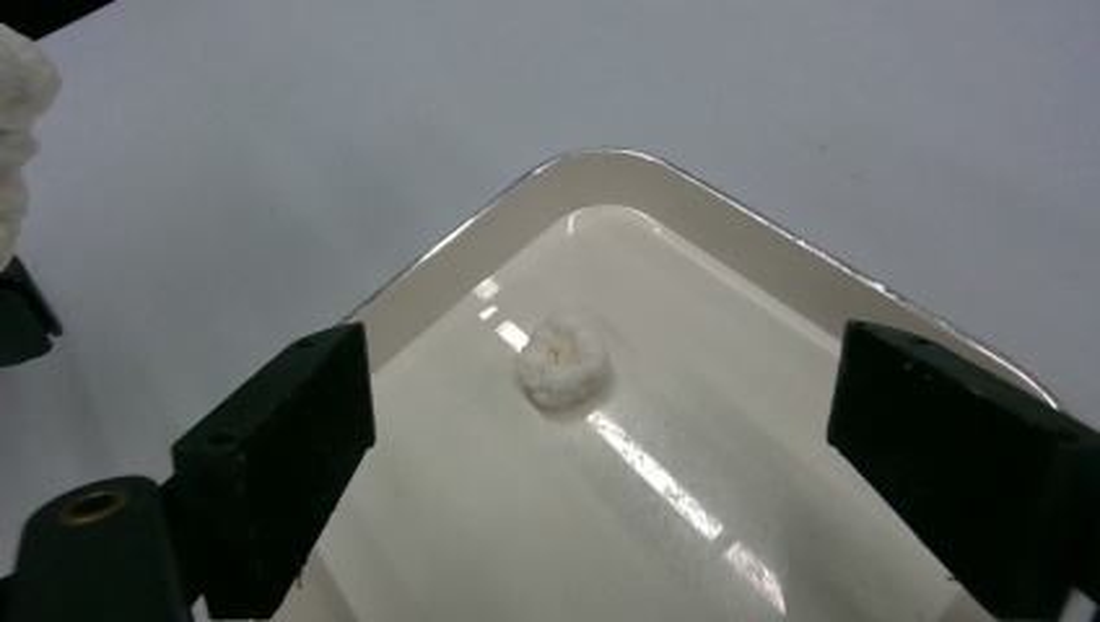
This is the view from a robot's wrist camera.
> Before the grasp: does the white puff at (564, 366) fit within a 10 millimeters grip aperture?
No.
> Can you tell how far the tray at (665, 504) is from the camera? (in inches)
Roughly 5.1 inches.
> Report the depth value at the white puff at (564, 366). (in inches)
Roughly 5.5 inches.
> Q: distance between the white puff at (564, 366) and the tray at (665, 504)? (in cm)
Roughly 3.9 centimeters.
